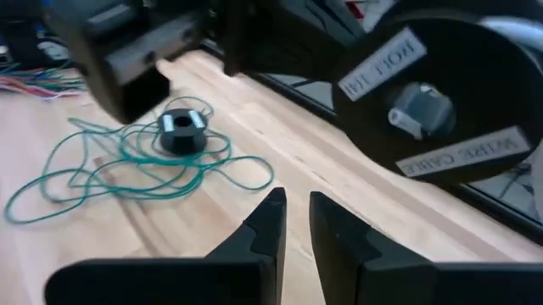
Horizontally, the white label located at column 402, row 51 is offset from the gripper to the right.
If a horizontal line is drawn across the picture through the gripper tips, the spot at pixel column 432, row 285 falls below it.
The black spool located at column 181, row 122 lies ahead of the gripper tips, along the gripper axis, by 11.3 in.
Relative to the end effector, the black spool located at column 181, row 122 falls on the left.
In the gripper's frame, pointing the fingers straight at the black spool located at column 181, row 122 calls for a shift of 5.6 in to the left and 1.6 in down.
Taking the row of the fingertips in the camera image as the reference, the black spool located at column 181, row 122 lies above it.
